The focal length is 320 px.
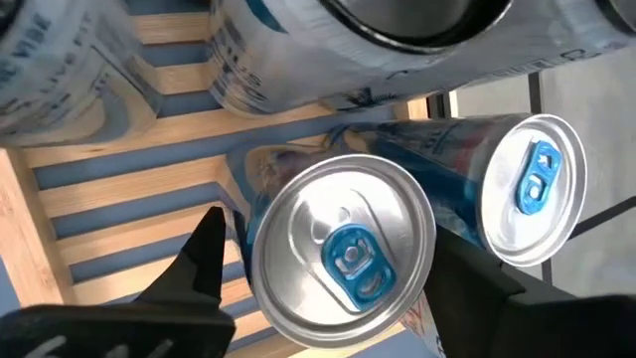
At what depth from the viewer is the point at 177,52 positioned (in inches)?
6.83

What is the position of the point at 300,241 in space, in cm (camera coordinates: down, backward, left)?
(1.5, -7.8, 0.5)

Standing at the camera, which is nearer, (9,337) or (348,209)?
(9,337)

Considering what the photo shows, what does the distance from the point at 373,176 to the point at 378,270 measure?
0.081 ft

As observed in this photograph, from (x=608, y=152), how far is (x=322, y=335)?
187.1 centimetres

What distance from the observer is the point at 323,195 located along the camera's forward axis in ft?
0.253

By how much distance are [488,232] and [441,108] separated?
164 millimetres

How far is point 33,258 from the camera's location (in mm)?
151

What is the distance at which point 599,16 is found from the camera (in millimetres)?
74

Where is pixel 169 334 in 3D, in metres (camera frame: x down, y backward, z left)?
(0.022, -0.045, 0.021)

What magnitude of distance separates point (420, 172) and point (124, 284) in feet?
0.553

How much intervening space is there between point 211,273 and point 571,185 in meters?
0.120

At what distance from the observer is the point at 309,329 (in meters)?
0.081

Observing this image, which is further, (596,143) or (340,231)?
(596,143)

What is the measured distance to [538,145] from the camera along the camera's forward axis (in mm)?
100

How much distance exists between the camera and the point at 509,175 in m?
0.097

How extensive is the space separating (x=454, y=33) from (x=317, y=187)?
4.2cm

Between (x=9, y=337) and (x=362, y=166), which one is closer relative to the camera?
(x=9, y=337)

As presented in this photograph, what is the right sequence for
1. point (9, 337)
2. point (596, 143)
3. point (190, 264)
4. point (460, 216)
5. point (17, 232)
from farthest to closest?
point (596, 143)
point (17, 232)
point (460, 216)
point (190, 264)
point (9, 337)

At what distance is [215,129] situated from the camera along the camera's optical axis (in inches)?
7.33

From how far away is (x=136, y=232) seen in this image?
177 mm

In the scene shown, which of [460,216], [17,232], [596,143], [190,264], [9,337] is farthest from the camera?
[596,143]

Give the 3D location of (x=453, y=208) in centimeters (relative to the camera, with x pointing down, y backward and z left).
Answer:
(0.9, -10.2, -4.3)
